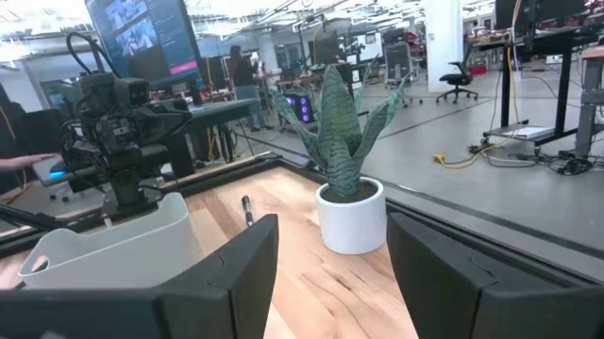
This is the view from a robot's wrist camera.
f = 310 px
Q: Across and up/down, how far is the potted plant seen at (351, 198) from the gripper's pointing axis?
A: The in-plane displacement from the gripper axis to the potted plant seen at (351, 198) amounts to 5.5 cm right and 12.4 cm down.
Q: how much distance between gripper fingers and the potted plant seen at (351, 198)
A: 31.3 cm away.
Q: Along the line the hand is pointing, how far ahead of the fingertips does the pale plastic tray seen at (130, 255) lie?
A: Close to 24.5 cm.
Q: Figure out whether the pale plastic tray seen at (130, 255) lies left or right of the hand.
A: It's left for the pale plastic tray seen at (130, 255).
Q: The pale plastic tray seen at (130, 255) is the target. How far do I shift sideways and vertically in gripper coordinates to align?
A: To center the pale plastic tray seen at (130, 255) on the tool axis, the gripper moves 24.1 cm left and 19.2 cm down.
